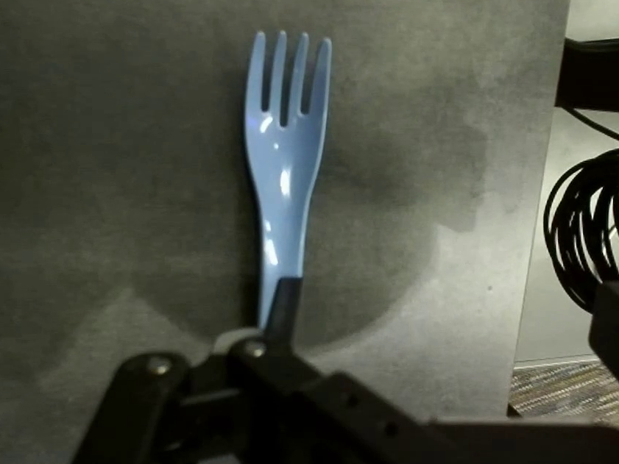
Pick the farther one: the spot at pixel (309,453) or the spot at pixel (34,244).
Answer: the spot at pixel (34,244)
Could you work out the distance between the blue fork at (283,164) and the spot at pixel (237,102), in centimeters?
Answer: about 2.5 cm
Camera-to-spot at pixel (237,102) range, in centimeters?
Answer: about 18.2 cm
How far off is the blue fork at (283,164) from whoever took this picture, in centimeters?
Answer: about 18.5 cm
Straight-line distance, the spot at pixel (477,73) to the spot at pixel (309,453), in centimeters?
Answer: about 15.3 cm
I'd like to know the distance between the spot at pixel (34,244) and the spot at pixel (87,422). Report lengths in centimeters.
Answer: about 6.7 cm
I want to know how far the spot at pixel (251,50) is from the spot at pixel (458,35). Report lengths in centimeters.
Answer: about 7.4 cm
